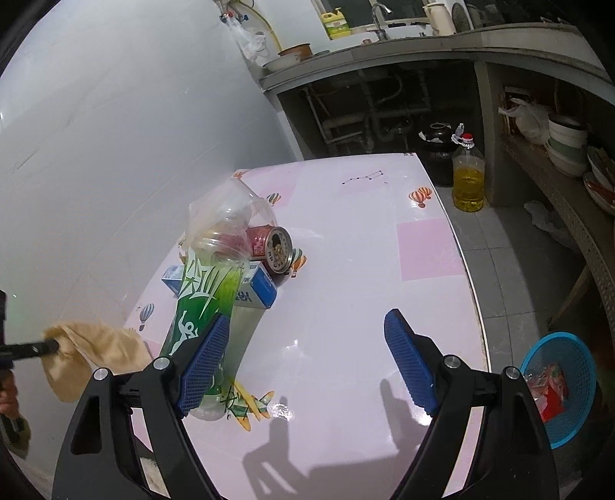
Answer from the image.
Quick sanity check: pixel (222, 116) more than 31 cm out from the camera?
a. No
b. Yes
b.
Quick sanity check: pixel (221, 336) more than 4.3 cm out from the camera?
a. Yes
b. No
a.
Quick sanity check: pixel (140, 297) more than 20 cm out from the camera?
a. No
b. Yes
b.
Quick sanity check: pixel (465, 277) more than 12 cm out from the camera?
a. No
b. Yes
b.
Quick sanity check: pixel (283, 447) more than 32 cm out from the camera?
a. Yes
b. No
b.
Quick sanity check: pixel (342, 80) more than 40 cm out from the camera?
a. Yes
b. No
a.
